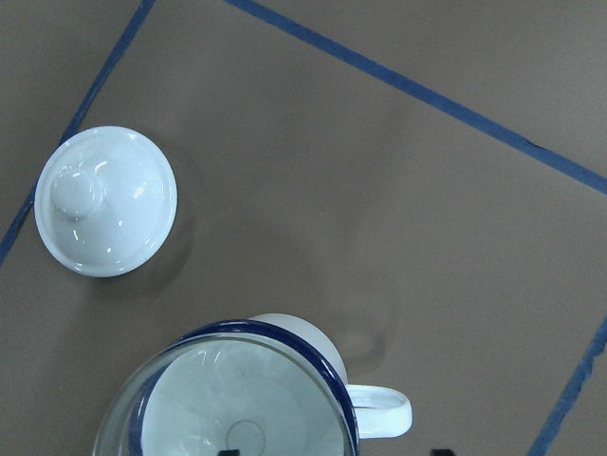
### Estimate the real-world distance between pixel (505, 187) and pixel (381, 199). Round it. Tell me briefly.
distance from pixel (505, 187) to pixel (381, 199) is roughly 8 cm

### How far from the camera would you say pixel (382, 231) is? Round it. Tell me briefly.
Pixel (382, 231) appears at a camera distance of 30 cm.

### how far away is pixel (63, 350) from pixel (521, 370)
Round it. Tell me briefly.
Pixel (63, 350) lies at a distance from pixel (521, 370) of about 32 cm.

### I'd like the distance from the camera to pixel (381, 199). Round it. Tell me briefly.
The range from the camera to pixel (381, 199) is 31 cm.

### Depth of pixel (255, 46) from the viewer? Round it. Tell me briefly.
From the lens, pixel (255, 46) is about 33 cm away.

### pixel (521, 370) further than 15 cm from cam
yes

